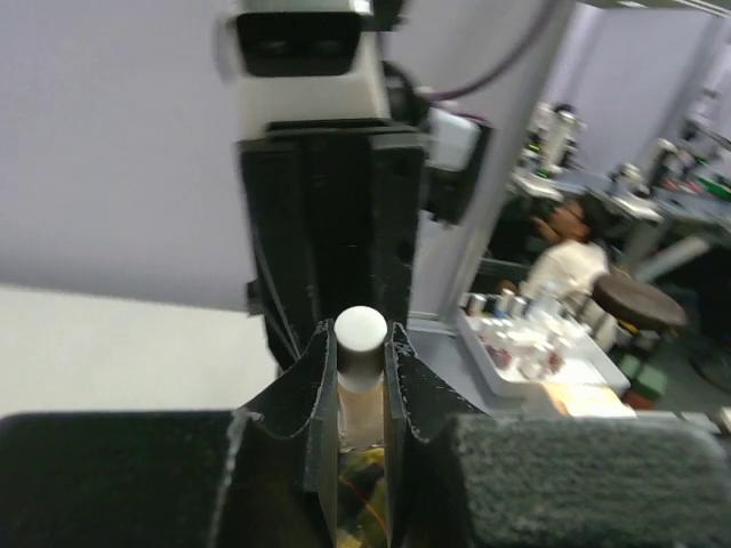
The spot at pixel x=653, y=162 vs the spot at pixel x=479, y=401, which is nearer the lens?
the spot at pixel x=479, y=401
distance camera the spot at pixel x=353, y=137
15.8 centimetres
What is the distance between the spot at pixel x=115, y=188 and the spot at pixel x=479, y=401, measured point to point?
66.7 centimetres
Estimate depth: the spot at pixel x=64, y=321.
63.2 centimetres
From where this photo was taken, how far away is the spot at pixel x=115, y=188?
70.2 centimetres
